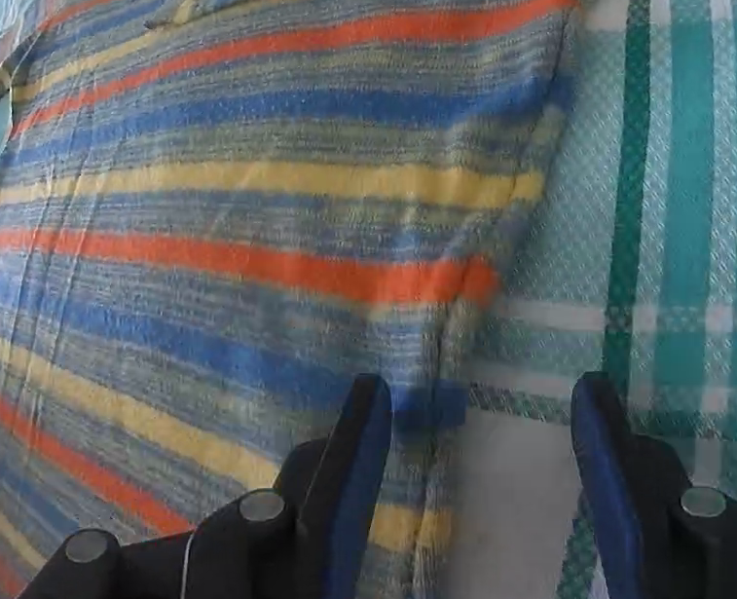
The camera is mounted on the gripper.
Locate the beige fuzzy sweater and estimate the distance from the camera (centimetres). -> I can't see the beige fuzzy sweater here.
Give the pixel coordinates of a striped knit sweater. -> (x=273, y=192)
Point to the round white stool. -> I can't find the round white stool in this picture.
